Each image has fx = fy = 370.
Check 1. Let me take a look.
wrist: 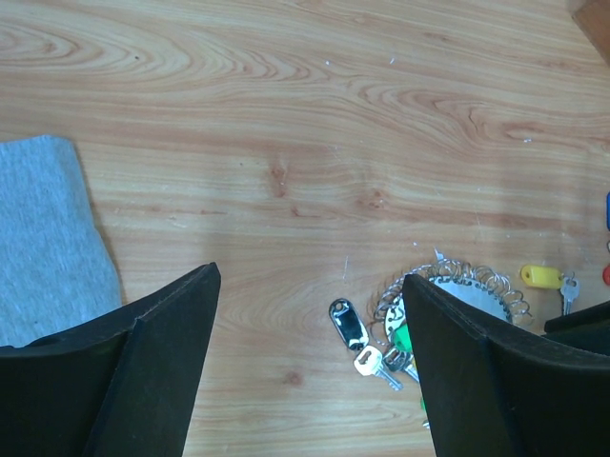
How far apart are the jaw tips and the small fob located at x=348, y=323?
18.8 cm
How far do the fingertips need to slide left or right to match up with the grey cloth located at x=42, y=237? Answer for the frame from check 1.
18.5 cm to the left
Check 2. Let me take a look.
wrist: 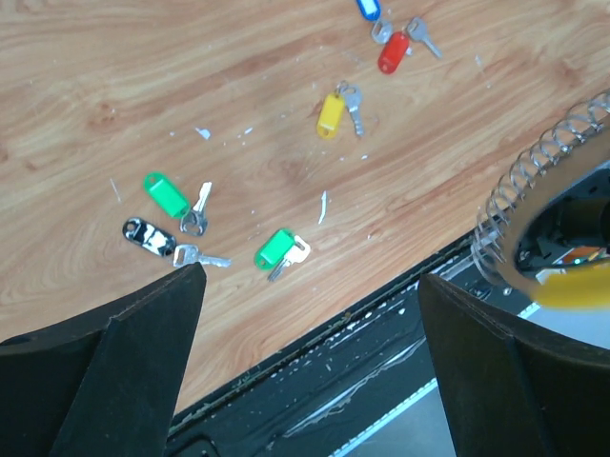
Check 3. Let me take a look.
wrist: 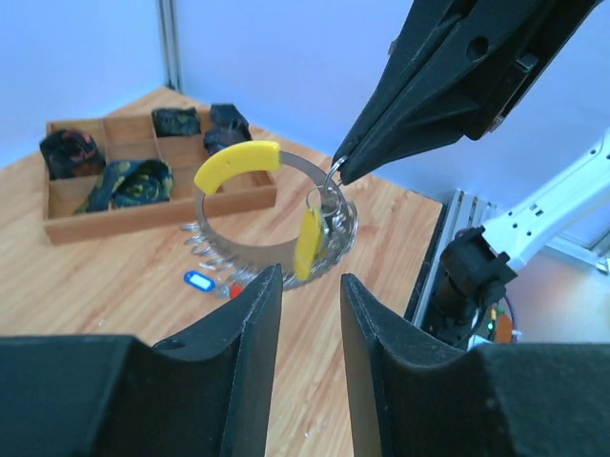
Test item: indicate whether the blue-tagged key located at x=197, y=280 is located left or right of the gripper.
left
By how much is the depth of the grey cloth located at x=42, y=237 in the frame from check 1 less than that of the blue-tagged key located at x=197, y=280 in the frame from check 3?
28.5 cm
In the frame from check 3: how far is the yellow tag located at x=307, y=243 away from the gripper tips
4.1 cm
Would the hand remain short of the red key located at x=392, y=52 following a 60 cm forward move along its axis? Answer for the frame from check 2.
no
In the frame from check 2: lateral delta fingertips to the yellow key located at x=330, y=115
1.5 cm to the right
